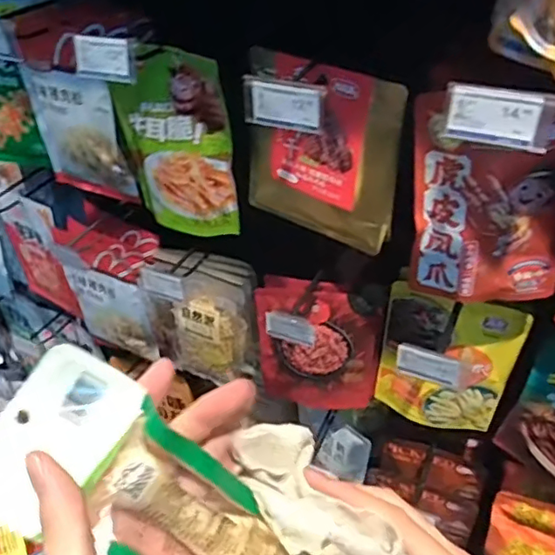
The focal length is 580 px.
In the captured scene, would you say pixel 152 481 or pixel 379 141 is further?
pixel 379 141

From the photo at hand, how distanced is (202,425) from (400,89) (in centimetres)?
42.3

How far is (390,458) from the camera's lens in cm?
101.1

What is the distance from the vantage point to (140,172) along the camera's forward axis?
823 mm

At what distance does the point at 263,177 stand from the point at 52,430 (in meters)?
0.52

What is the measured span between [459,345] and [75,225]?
0.63 m

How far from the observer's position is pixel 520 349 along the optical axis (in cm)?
76.6

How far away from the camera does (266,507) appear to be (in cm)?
29.3

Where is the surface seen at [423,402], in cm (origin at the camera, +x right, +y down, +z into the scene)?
(21.9, 18.8, 87.2)

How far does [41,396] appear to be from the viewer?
262mm

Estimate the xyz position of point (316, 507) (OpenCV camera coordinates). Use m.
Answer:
(0.020, 0.116, 0.293)

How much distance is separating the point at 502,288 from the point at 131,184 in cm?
52.7

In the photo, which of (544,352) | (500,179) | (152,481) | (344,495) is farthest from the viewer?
(544,352)

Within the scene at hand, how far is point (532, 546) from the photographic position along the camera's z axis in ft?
2.82

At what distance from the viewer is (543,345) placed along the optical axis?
0.73 m

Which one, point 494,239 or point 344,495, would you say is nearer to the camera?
point 344,495

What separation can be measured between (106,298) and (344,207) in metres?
0.48

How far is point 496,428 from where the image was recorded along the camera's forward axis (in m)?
0.88

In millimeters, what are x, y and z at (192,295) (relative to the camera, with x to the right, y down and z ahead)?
(-132, 28, 904)

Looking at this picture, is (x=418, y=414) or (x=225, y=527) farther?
(x=418, y=414)

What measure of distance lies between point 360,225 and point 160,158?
0.29 meters

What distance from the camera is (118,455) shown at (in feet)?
0.84

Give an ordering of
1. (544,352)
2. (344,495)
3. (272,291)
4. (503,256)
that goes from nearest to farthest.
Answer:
(344,495) < (503,256) < (544,352) < (272,291)
